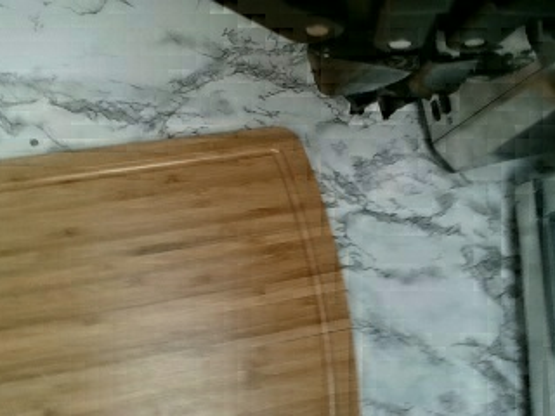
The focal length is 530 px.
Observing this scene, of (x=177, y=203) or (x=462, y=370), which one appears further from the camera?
(x=462, y=370)

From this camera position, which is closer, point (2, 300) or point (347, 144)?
point (2, 300)

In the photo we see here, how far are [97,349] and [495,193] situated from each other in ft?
1.13

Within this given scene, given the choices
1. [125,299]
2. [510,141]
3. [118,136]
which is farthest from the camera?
[118,136]

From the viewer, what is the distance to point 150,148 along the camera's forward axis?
412 mm

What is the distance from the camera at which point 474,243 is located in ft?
1.48

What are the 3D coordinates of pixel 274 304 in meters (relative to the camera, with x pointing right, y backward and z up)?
(-0.002, -0.404, -0.073)

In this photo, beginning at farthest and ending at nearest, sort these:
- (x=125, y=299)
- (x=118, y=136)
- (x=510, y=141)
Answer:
(x=118, y=136) > (x=125, y=299) > (x=510, y=141)

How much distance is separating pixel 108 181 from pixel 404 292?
0.820 ft

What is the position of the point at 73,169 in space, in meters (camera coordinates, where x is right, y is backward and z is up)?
(-0.152, -0.402, 0.029)

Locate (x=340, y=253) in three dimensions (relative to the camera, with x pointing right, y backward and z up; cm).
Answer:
(5.2, -43.5, -3.7)

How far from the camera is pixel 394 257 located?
44.1 centimetres

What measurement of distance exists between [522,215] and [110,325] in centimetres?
32.1

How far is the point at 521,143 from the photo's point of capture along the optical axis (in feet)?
1.24

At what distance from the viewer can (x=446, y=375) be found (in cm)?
43.2

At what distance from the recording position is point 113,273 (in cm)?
39.3

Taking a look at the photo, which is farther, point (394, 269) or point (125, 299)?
point (394, 269)

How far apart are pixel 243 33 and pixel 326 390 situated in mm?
298

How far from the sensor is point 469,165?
416 mm

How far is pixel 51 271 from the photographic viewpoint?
0.39 metres

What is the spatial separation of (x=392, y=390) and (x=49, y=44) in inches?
15.41

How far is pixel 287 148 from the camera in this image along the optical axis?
424mm

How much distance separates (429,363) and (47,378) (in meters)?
0.29
